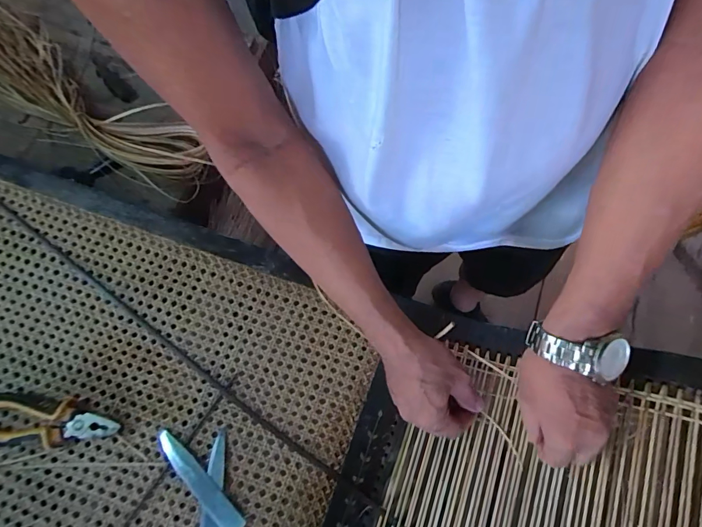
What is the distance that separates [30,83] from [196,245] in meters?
0.463

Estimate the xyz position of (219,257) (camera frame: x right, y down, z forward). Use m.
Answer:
(-0.168, -0.006, 0.522)

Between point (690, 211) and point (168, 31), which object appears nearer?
point (168, 31)

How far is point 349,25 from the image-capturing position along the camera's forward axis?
20.7cm

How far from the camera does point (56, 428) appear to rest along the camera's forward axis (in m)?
0.434

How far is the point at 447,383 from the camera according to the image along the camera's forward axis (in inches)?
15.35

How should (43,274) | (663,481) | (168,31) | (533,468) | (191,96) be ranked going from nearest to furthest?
(168,31), (191,96), (663,481), (533,468), (43,274)

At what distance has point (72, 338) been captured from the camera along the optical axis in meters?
0.481

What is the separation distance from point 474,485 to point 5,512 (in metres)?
0.494

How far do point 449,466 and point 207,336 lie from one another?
0.321 metres

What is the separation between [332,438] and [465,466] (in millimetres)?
153

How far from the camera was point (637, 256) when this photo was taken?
0.937 feet

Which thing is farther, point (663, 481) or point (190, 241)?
point (190, 241)

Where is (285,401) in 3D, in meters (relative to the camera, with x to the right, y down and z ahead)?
(-0.077, 0.165, 0.468)

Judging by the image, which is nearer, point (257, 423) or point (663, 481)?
point (663, 481)

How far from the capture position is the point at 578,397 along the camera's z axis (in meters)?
0.323

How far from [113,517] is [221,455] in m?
0.123

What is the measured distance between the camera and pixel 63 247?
0.513 metres

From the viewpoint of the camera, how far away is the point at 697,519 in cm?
31.9

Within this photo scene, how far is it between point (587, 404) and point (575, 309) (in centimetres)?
8.2

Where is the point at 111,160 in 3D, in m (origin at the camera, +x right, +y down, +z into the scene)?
(-0.368, -0.157, 0.638)

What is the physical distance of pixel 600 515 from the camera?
0.350 meters

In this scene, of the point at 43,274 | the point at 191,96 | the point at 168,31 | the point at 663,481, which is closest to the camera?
the point at 168,31
